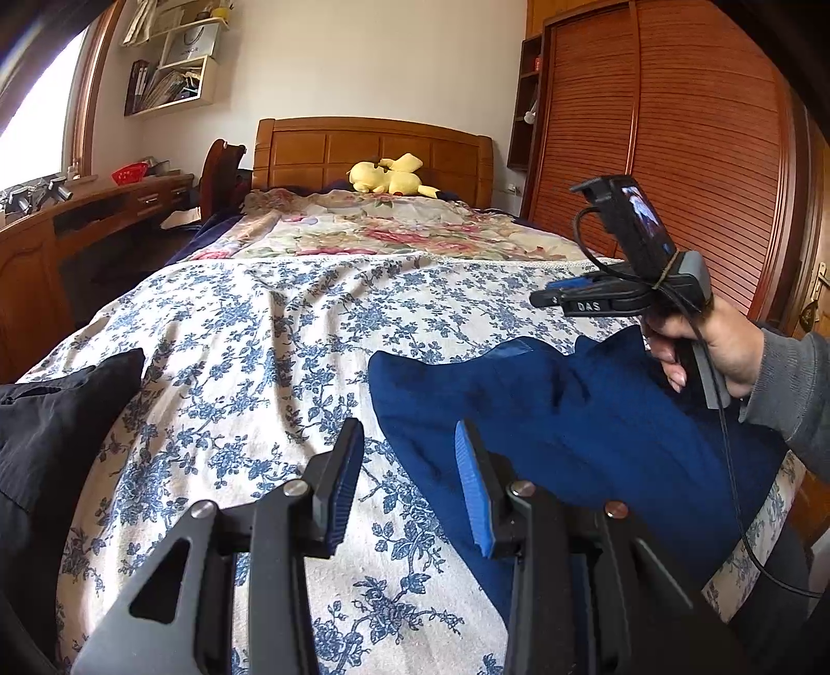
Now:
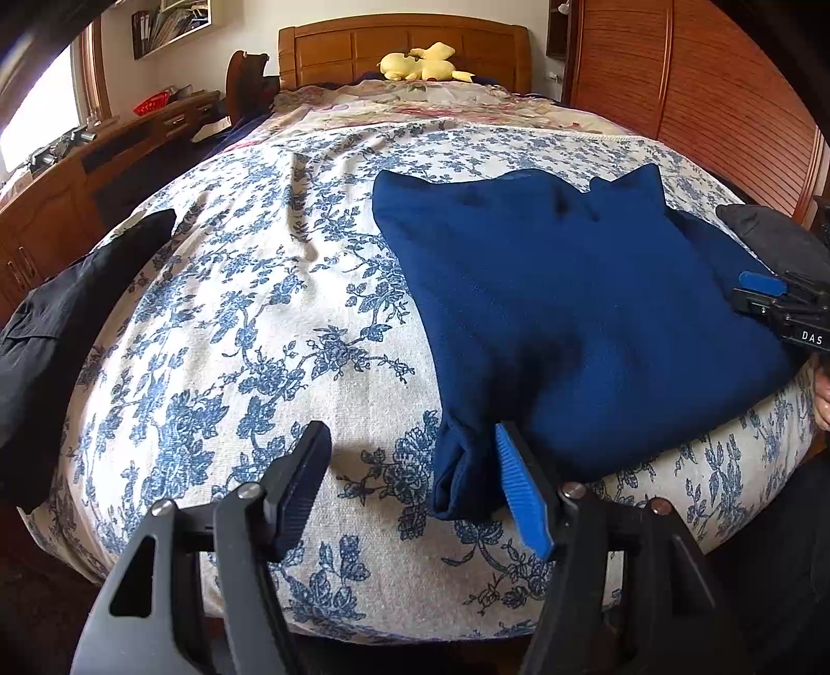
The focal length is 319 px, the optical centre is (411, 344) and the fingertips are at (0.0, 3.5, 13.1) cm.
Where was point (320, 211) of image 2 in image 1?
[312, 394]
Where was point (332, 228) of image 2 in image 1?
[330, 425]
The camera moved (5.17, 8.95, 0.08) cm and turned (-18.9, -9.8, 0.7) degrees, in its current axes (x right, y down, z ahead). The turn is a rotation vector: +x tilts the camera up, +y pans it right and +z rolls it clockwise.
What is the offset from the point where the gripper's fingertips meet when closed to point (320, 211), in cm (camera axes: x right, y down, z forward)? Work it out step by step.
Match in image 1: (312, 394)
Lens distortion: too large to triangulate
Depth ~ 30.8 cm
Right of the camera ~ -9.7 cm
Down from the camera ~ -14.1 cm
From the fingertips = (right, down, depth) - fingertips = (-9.7, -14.1, 30.8) - (0.0, 3.5, 13.1) = (-9.7, -17.6, 17.7) cm
If I closed now, would that point be between the fingertips? no
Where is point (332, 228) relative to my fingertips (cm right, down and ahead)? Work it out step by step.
Match in image 1: (330, 425)
Lens distortion: too large to triangulate
Depth ~ 28.6 cm
Right of the camera ~ -7.6 cm
Down from the camera ~ -11.2 cm
From the fingertips = (right, down, depth) - fingertips = (-7.6, -11.2, 28.6) - (0.0, 3.5, 13.1) = (-7.6, -14.7, 15.5) cm
If I closed now, would that point be between the fingertips? no
